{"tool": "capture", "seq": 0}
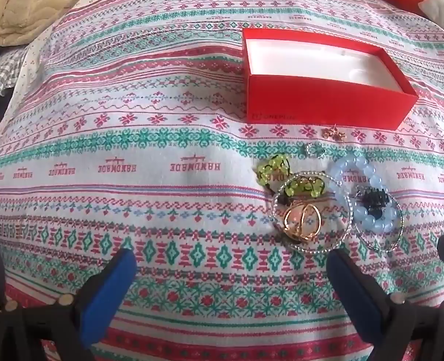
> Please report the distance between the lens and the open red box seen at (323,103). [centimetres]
17.9
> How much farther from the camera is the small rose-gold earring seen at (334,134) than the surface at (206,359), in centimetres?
9.2
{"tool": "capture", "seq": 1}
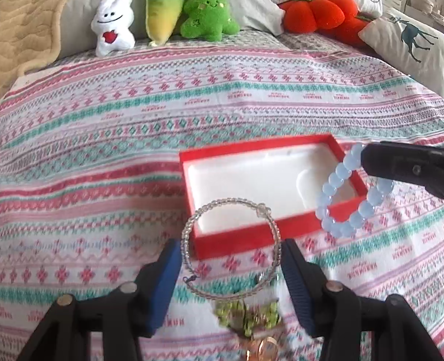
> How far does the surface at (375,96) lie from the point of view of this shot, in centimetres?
39.0
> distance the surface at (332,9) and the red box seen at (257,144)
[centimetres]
71.9
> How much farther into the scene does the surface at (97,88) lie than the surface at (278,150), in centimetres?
10.7
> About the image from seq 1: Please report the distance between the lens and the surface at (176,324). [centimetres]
16.1
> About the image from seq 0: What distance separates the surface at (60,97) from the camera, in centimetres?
22.3
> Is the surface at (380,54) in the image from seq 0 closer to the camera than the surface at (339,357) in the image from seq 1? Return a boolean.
False
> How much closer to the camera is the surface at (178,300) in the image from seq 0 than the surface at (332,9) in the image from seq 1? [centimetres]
41.6
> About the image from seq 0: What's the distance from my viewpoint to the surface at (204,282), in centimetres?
13.4
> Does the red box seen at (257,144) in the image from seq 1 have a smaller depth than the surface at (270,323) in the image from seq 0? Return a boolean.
False
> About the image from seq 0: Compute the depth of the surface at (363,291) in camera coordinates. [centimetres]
6.7
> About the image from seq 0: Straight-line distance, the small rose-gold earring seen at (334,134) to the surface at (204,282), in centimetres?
17.6
